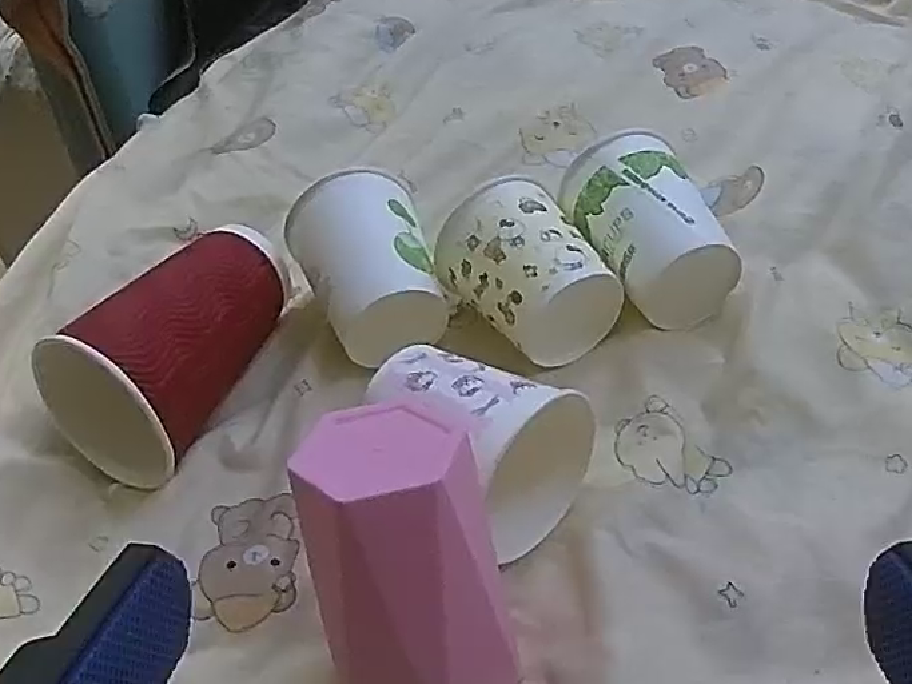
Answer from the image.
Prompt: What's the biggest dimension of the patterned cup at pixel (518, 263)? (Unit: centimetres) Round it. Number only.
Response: 9

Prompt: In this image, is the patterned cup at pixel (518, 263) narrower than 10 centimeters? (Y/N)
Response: Y

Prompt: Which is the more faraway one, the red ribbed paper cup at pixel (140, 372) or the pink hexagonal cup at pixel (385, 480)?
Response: red ribbed paper cup

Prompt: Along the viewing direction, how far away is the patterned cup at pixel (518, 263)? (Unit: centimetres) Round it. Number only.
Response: 36

